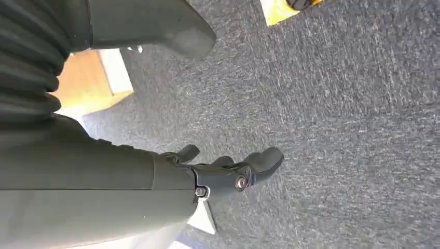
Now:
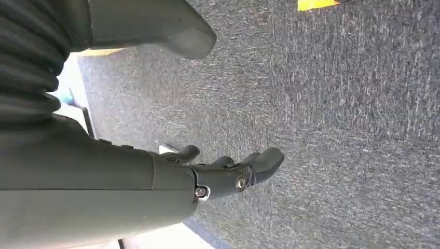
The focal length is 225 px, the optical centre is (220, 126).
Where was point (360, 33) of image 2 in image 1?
[324, 31]
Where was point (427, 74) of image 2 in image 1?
[389, 49]
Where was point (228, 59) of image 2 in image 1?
[218, 82]
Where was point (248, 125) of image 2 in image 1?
[250, 138]
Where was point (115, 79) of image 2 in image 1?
[120, 128]
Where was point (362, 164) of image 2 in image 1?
[362, 145]
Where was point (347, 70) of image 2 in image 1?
[323, 64]
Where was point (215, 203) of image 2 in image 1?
[237, 225]
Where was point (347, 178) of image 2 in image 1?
[353, 162]
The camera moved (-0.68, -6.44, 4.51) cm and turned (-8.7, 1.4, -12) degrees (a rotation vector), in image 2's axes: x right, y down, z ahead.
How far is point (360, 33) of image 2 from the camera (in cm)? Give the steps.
Match in image 1: (324, 31)
Lens distortion: small
Without the rotation = (324, 31) rotated by (8.7, -1.4, 12) degrees = (347, 15)
Disparity in y = 15 - 33 = -18 px
Pixels from centre = 15 - 126 = -111 px
Depth = (focal length * move down - pixels from centre * move ahead) / disparity = (225 * (-6.44) - (-111) * 4.51) / (-18) = (-1449 - (-500.61)) / (-18) = -948.39 / (-18) = 52.7 cm
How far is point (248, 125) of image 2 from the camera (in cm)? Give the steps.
Match in image 1: (250, 138)
Lens distortion: small
Without the rotation = (250, 138) rotated by (8.7, -1.4, 12) degrees = (245, 109)
Disparity in y = 109 - 125 = -16 px
Pixels from centre = 109 - 126 = -17 px
Depth = (focal length * move down - pixels from centre * move ahead) / disparity = (225 * (-6.44) - (-17) * 4.51) / (-16) = (-1449 - (-76.67)) / (-16) = -1372.33 / (-16) = 85.8 cm
